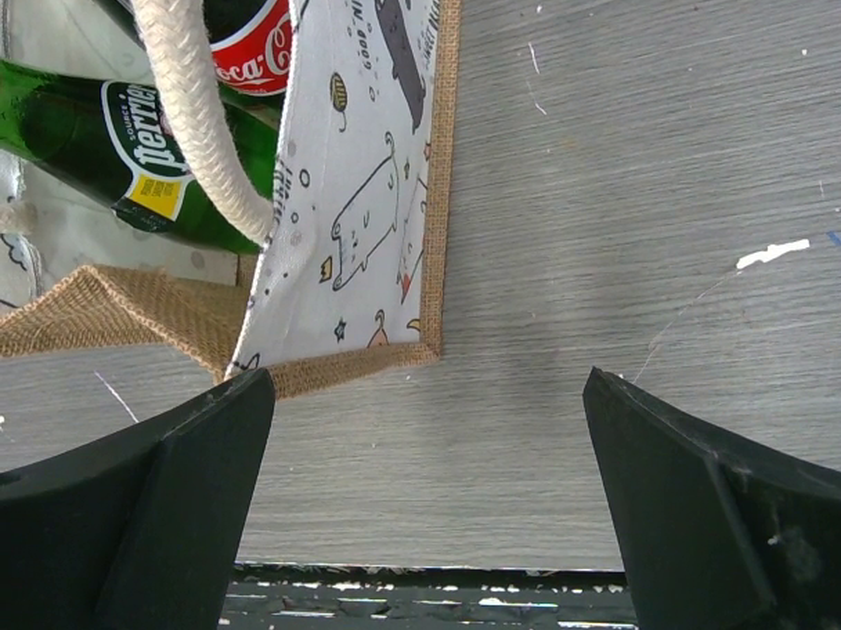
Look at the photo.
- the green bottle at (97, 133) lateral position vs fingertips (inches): 4.6 left
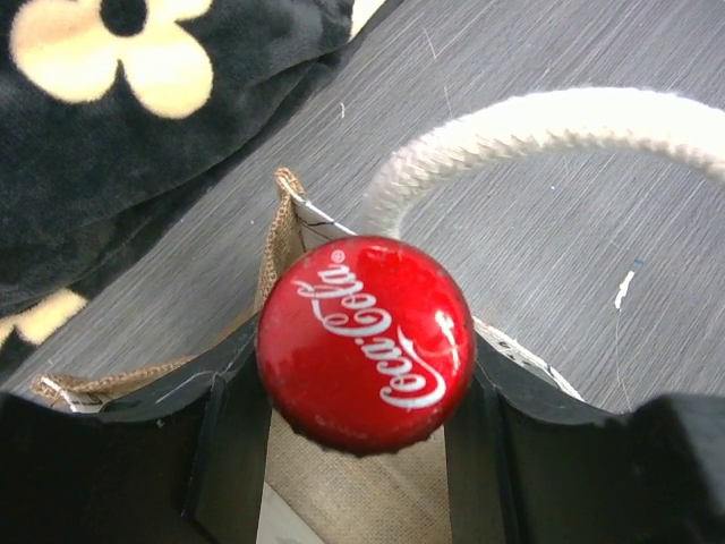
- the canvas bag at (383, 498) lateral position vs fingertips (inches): 0.6 right
